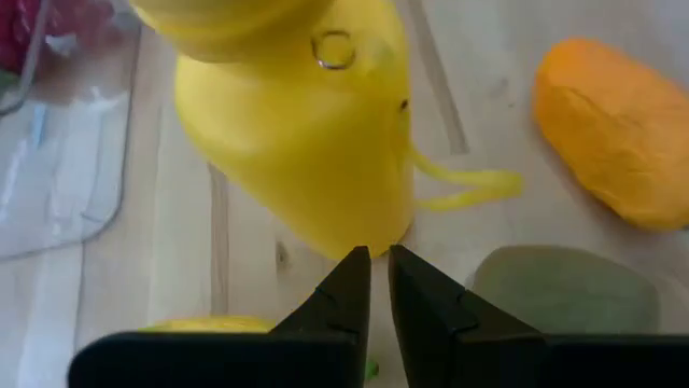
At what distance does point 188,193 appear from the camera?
246 millimetres

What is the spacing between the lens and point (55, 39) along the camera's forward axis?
302 millimetres

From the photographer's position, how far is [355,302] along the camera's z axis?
69 mm

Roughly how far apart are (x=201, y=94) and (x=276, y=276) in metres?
0.143

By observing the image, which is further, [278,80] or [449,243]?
[449,243]

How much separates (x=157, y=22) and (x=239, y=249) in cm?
17.4

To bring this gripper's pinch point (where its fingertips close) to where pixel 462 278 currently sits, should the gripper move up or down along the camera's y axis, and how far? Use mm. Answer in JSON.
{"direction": "down", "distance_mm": 26}

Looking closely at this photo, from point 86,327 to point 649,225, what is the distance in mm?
325

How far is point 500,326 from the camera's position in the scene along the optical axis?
0.060m

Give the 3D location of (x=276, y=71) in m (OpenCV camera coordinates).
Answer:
(-0.016, -0.029, 0.079)

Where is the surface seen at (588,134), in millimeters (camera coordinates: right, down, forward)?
(120, -32, 173)

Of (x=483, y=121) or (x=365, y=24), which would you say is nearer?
(x=365, y=24)

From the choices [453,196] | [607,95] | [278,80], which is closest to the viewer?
[278,80]

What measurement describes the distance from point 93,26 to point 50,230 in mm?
181

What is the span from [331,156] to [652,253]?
7.44 inches

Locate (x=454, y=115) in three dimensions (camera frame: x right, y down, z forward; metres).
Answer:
(0.071, -0.054, 0.229)

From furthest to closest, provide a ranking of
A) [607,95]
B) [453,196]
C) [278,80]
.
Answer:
[453,196] → [607,95] → [278,80]

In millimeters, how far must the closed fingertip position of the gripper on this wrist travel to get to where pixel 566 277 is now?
91

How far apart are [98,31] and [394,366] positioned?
1.193 feet

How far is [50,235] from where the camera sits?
255 mm

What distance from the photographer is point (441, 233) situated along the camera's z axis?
0.667 ft

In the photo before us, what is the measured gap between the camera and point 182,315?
0.703 feet

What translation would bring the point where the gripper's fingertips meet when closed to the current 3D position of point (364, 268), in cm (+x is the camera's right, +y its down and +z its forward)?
(-0.6, -0.1, -2.3)

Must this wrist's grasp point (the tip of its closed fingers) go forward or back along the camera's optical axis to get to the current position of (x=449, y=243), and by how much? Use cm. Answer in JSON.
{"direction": "forward", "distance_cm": 9.1}

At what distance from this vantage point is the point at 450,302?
69 mm

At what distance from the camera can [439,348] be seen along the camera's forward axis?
64mm

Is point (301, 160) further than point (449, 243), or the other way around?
point (449, 243)
